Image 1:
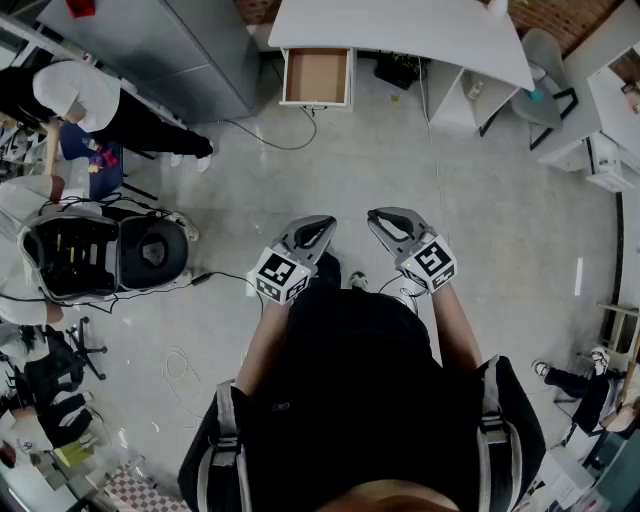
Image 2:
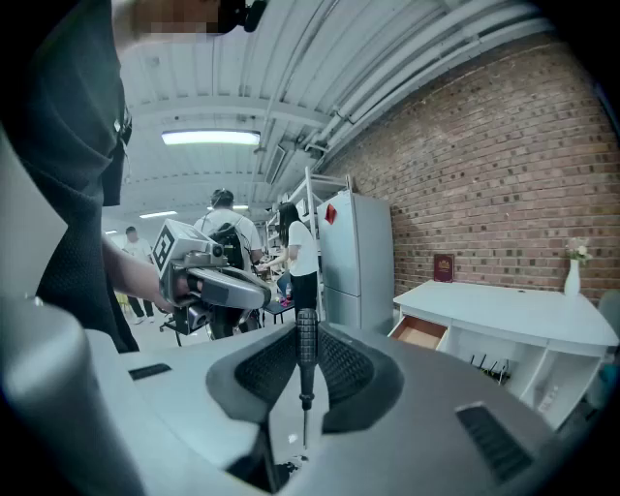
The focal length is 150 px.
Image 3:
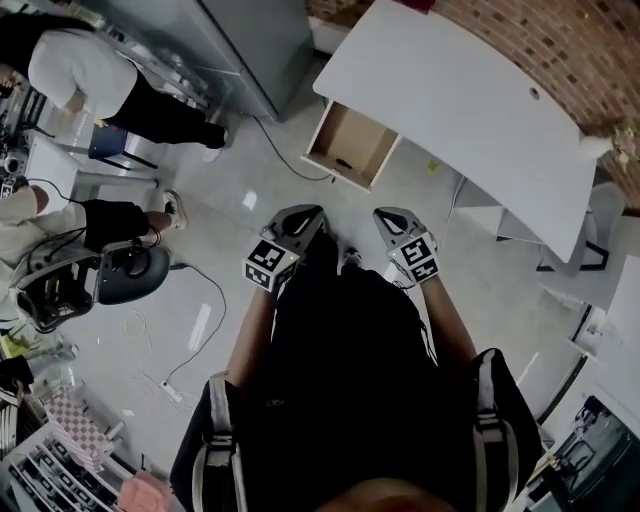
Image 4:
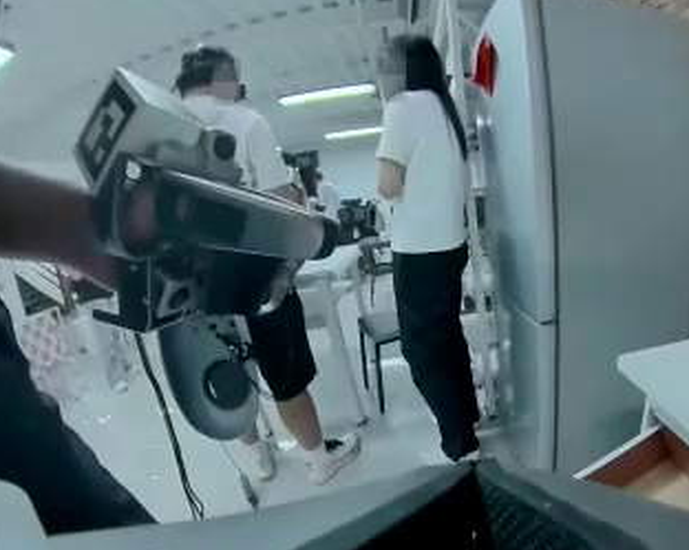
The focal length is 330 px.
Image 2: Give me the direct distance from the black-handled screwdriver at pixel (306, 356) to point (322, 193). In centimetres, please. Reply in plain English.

~190.1 cm

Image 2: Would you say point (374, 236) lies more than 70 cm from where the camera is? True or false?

true

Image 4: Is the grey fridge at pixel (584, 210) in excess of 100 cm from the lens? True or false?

false

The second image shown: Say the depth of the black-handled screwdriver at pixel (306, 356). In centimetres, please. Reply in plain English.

It's 9.9 cm away.

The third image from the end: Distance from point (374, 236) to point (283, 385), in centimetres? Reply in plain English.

125.6 cm or so.

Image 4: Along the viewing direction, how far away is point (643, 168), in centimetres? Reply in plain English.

Roughly 56.9 cm from the viewpoint.

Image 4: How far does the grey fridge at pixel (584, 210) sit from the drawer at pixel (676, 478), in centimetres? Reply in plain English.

Roughly 60.7 cm in a straight line.

